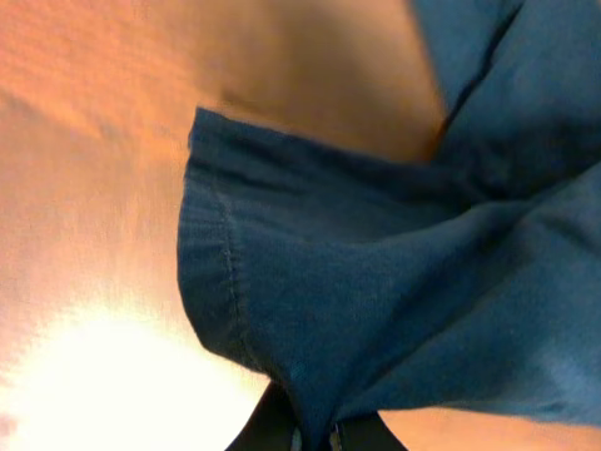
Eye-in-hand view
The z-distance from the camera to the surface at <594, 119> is 395 mm.
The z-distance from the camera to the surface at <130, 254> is 294 mm.
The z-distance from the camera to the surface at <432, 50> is 361 mm.
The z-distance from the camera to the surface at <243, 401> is 310 mm.
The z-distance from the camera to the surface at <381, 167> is 337 mm.
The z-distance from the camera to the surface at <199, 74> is 310 mm.
